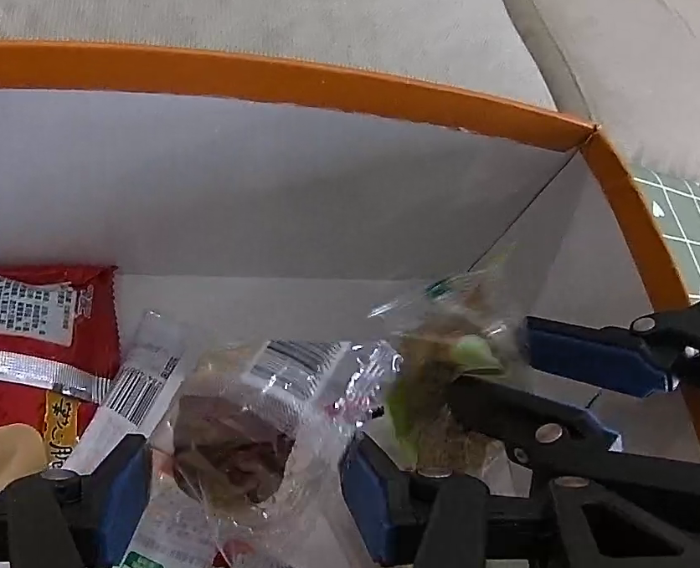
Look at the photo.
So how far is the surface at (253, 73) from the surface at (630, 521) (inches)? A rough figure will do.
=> ~6 inches
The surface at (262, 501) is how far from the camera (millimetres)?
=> About 137 millimetres from the camera.
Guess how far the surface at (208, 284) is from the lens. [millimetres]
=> 248 millimetres, roughly.
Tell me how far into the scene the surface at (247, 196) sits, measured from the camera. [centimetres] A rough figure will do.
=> Close to 21 centimetres.
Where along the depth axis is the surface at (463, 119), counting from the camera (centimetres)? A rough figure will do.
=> I'd say 20 centimetres.
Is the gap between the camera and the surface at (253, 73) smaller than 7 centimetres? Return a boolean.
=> false
